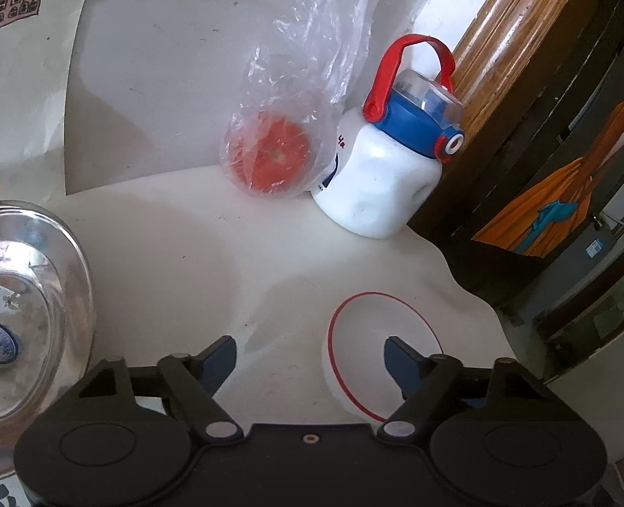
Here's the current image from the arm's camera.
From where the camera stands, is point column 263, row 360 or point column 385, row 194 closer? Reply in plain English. Point column 263, row 360.
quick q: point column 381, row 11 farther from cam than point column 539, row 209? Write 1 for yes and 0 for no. 0
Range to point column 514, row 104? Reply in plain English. Its depth is about 30.0 cm.
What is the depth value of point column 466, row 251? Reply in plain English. Approximately 68.8 cm.
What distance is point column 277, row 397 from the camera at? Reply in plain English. Estimated at 16.3 cm.
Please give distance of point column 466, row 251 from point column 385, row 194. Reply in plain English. Approximately 54.0 cm.
